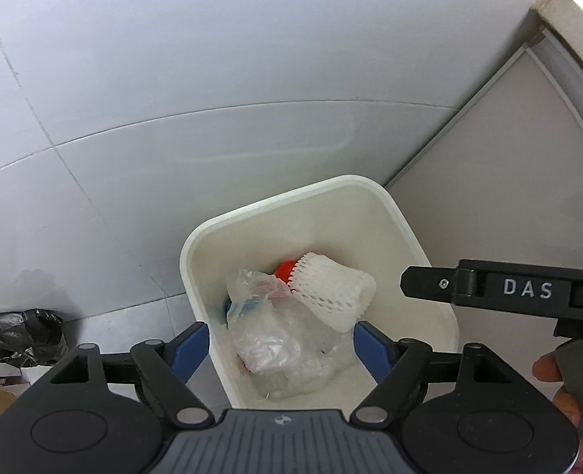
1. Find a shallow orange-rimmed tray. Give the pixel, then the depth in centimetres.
No shallow orange-rimmed tray in this image.
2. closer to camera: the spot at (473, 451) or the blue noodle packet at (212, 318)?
Blue noodle packet not found.
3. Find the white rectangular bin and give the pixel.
(402, 232)
